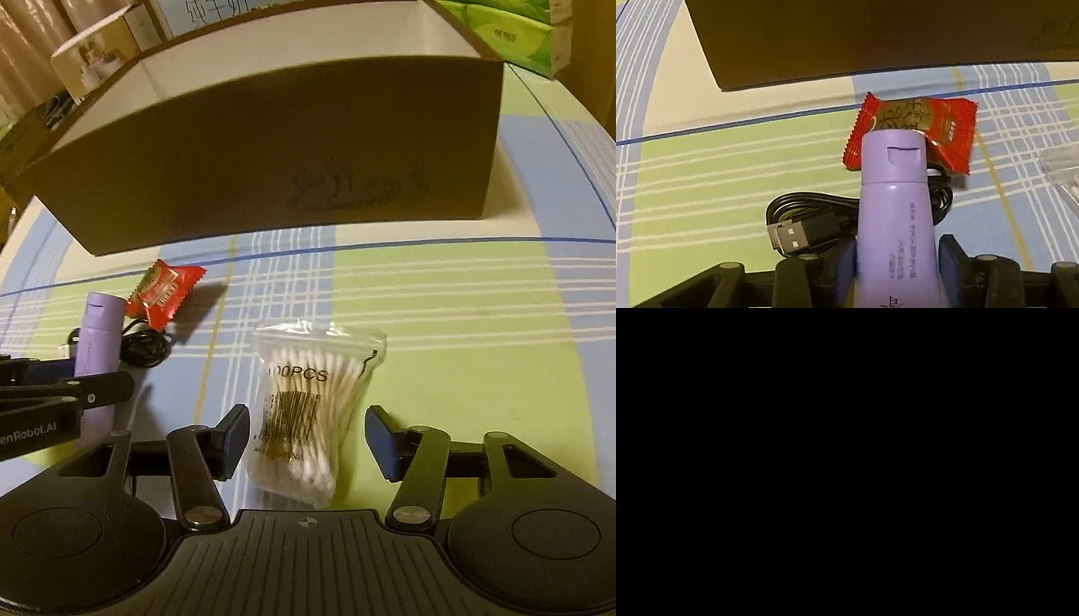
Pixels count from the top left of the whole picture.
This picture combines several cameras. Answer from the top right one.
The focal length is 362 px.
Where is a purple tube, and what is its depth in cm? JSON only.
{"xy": [895, 213], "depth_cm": 13.9}
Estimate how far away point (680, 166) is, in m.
0.19
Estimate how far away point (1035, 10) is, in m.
0.21
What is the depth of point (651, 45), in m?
0.23
